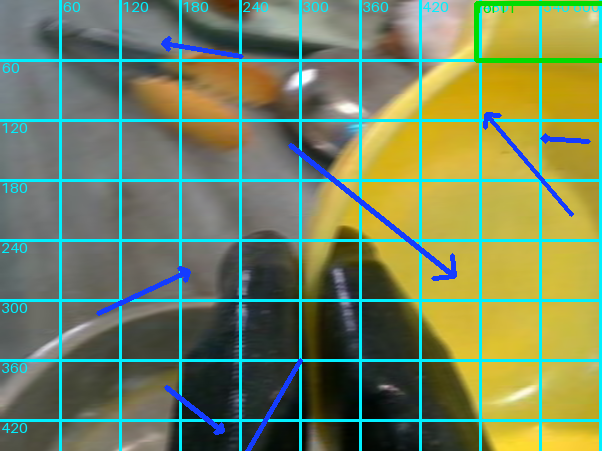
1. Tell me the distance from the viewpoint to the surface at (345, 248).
3.1 inches.
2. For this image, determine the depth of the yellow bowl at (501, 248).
5.3 inches.
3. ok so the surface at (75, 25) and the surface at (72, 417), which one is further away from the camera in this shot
The surface at (75, 25).
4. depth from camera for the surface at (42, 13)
15.4 inches.
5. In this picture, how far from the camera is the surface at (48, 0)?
16.3 inches.
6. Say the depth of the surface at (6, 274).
7.6 inches.
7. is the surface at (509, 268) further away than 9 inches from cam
Nope.
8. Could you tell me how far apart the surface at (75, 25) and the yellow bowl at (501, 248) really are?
15.6 inches.
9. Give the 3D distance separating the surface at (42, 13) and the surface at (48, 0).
1.3 inches.
